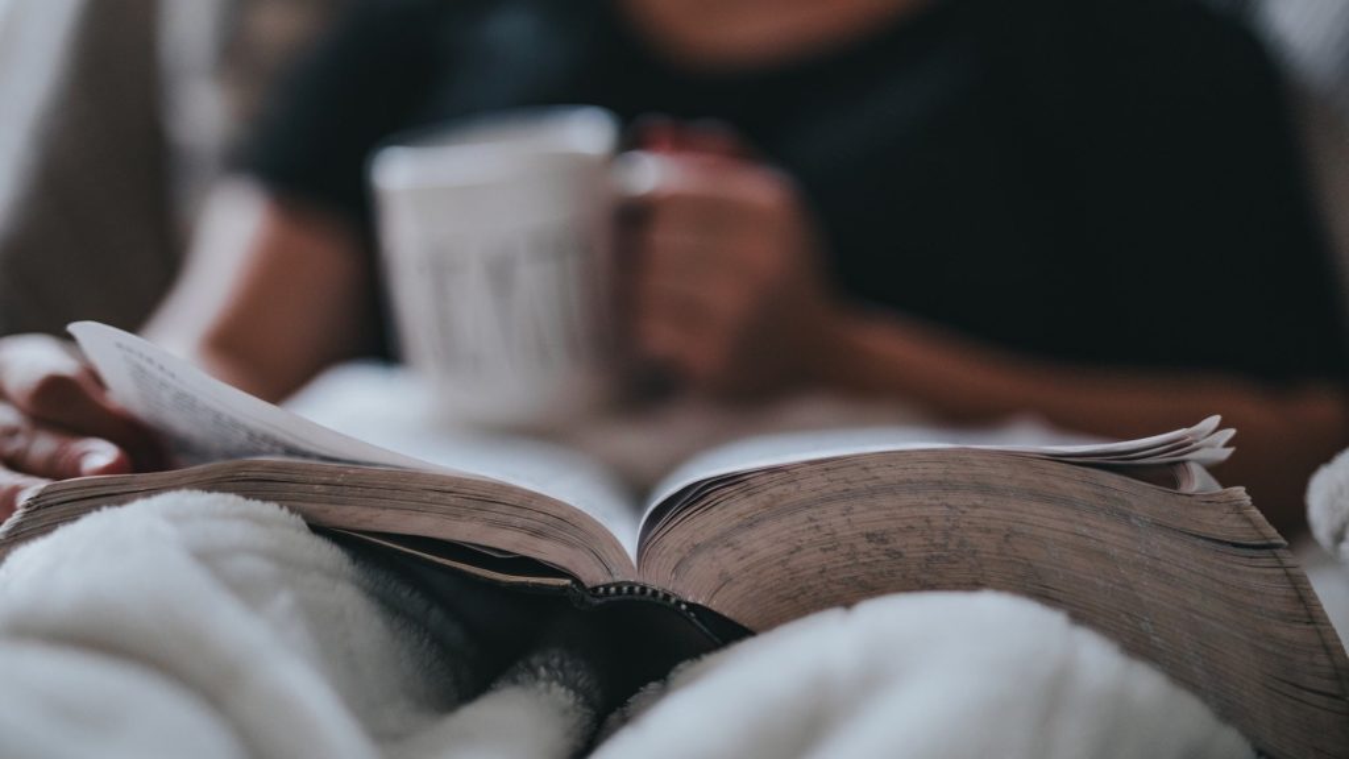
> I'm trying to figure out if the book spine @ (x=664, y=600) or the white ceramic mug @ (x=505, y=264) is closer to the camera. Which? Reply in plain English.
The nearer to the camera, of the book spine @ (x=664, y=600) and the white ceramic mug @ (x=505, y=264), is the book spine.
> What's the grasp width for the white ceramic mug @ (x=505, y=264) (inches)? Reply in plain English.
For the white ceramic mug @ (x=505, y=264), the width is 3.2 inches.
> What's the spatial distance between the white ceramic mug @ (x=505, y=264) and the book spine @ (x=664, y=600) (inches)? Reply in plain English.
The 3D distance between the white ceramic mug @ (x=505, y=264) and the book spine @ (x=664, y=600) comes to 7.1 inches.
